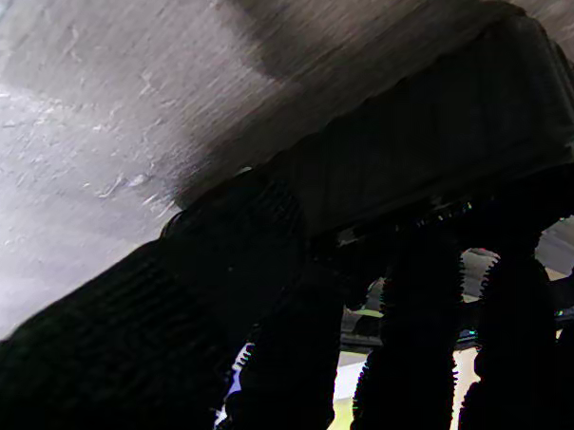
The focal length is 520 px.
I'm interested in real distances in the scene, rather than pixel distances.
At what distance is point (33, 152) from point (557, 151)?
0.120 metres

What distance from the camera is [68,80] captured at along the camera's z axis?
0.111 m

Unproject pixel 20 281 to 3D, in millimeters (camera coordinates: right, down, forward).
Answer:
(-115, 29, 248)

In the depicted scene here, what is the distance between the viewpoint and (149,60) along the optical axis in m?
0.105

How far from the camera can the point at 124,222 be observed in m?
0.184

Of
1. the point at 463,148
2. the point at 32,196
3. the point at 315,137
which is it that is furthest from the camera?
the point at 32,196

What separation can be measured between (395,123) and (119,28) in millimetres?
53

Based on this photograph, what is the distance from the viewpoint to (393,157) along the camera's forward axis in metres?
0.098

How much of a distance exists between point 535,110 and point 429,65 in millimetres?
32

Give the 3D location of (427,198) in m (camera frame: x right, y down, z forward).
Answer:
(0.025, -0.003, 0.090)

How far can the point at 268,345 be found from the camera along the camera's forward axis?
119mm

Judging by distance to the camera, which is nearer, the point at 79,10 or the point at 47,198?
the point at 79,10

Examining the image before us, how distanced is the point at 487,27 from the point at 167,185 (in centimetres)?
10.1

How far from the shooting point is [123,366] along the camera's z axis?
0.217 feet

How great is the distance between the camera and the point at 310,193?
4.63 inches

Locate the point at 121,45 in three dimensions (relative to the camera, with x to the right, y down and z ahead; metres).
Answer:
(-0.029, -0.031, 0.101)

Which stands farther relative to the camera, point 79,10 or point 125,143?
point 125,143

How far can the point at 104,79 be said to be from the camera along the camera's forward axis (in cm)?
11.0

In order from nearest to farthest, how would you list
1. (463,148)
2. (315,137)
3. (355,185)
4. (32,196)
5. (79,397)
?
(79,397) < (463,148) < (355,185) < (315,137) < (32,196)

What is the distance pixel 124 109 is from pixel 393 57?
0.060 m

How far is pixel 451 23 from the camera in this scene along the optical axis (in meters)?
0.093

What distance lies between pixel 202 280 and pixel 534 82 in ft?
0.194
